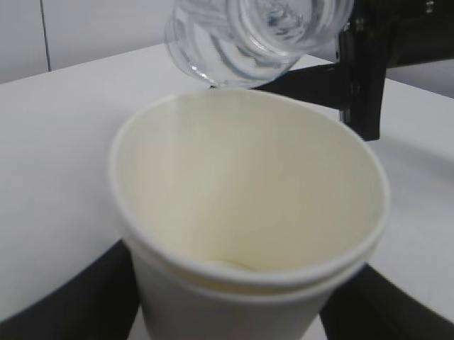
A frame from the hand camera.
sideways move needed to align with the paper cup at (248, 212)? right: 0.6 cm
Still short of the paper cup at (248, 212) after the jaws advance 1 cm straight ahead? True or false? true
